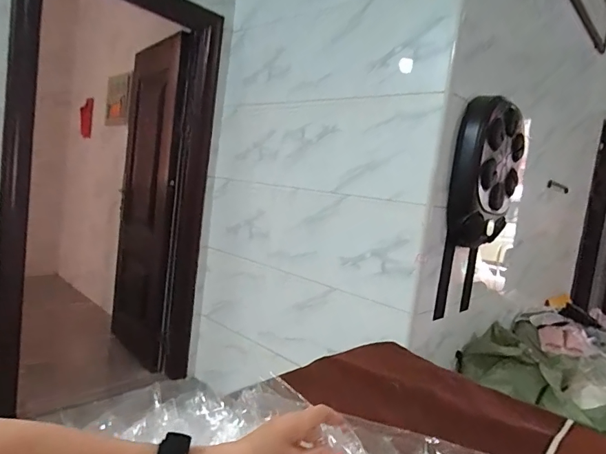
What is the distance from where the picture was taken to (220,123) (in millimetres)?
2360

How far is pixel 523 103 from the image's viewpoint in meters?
1.920

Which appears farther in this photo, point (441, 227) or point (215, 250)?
point (215, 250)

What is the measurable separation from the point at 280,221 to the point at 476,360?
1100mm

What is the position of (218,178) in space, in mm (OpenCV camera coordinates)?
(-459, -264, 2243)

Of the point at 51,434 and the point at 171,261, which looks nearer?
the point at 51,434

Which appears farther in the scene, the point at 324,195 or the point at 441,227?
the point at 324,195

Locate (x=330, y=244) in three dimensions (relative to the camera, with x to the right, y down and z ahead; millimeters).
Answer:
(118, 76, 1786)

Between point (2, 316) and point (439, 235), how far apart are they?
183.1 cm

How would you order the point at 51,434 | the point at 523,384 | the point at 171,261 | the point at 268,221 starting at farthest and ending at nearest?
1. the point at 171,261
2. the point at 268,221
3. the point at 523,384
4. the point at 51,434

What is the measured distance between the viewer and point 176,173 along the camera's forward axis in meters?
2.476

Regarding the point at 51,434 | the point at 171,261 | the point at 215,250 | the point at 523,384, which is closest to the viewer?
the point at 51,434

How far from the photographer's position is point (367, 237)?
1.646 m

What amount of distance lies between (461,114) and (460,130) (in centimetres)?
6.1

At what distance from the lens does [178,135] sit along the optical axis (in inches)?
93.86

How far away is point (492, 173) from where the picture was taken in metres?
1.551

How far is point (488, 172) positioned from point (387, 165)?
371 millimetres

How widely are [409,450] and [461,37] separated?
1511mm

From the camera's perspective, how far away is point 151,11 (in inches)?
89.56

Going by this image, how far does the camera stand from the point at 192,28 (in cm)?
238.3

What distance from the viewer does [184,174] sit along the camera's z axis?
2.496m

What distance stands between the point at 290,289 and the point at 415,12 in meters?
1.256

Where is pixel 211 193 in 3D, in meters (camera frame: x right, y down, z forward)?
(-0.514, -0.188, 2.318)
